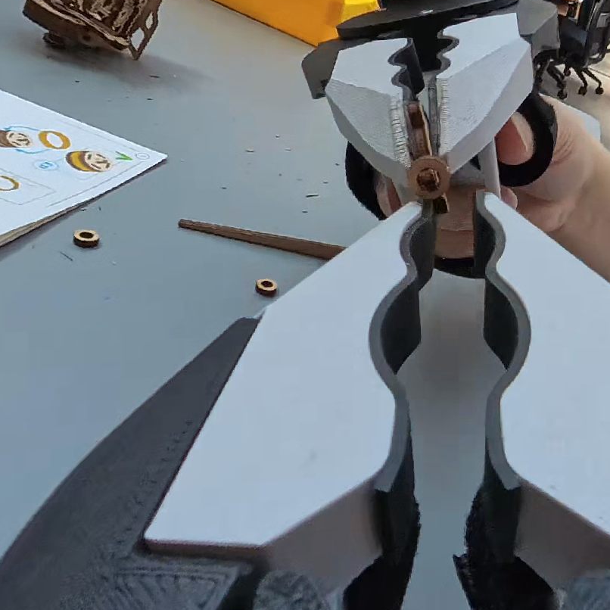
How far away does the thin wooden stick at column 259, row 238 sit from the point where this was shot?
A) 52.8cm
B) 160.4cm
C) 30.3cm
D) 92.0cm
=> C)
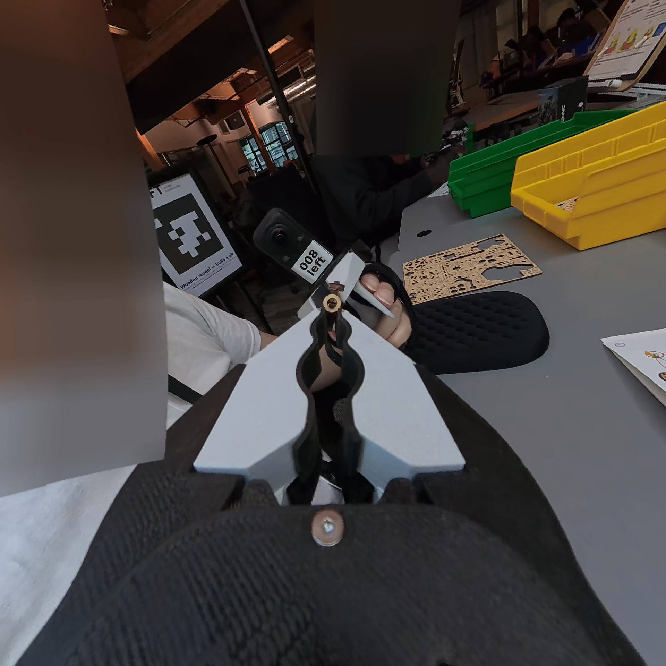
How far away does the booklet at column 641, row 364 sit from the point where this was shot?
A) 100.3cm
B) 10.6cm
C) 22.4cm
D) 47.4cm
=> C)
